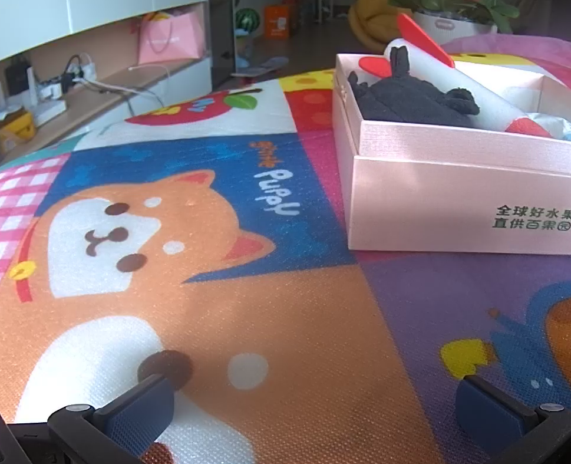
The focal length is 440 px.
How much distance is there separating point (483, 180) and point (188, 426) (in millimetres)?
168

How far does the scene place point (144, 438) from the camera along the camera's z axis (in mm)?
110

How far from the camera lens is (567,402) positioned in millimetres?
135

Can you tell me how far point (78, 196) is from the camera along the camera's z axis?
28.6cm

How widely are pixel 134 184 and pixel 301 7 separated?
199.97 inches

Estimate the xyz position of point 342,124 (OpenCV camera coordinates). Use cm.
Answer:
(3.3, -6.3, 25.3)

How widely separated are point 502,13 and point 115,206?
120.4cm

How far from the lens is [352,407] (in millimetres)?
144

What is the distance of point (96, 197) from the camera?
28.4cm

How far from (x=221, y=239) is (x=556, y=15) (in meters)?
2.591

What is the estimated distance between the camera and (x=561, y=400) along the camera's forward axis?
0.136 meters

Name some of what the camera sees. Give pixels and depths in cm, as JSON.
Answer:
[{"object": "play mat", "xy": [252, 299], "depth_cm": 19.5}]

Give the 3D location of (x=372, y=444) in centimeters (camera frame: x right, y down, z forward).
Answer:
(2.8, 6.9, 13.1)

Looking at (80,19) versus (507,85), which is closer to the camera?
(507,85)

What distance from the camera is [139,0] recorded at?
1585 millimetres

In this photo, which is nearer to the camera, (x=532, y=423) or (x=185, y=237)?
(x=532, y=423)

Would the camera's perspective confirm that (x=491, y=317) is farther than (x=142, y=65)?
No

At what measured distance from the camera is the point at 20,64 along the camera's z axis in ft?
4.427
